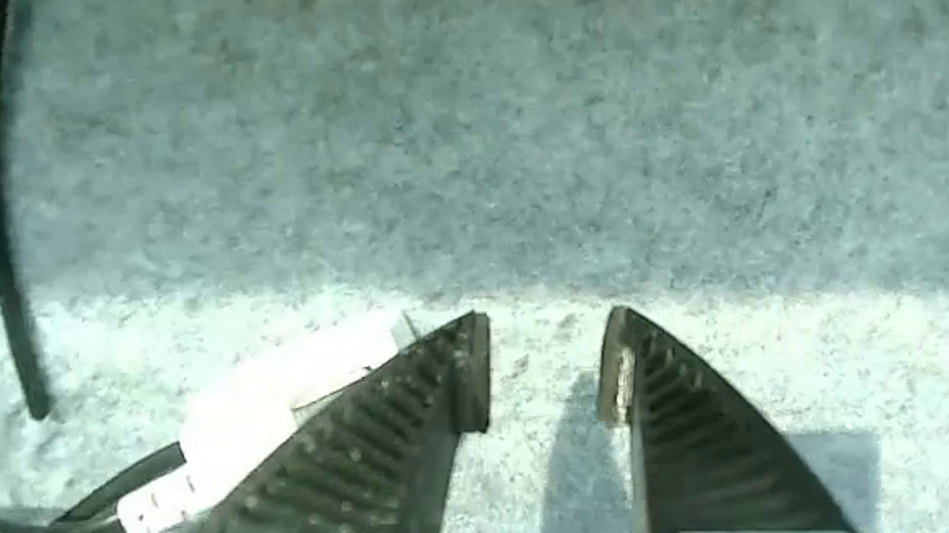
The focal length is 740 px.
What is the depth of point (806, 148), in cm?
17.4
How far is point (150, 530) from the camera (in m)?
0.182
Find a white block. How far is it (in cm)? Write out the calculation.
Pixel: (272, 407)
Edges: (121, 521), (375, 309)
Size in pixels = sqrt((375 - 121)^2 + (521 - 309)^2) = 331 px
Actual size: about 8.1 cm
Distance = focal length * actual size / size in pixels = 740 * 8.1 / 331 = 18.1 cm
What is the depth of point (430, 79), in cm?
17.2
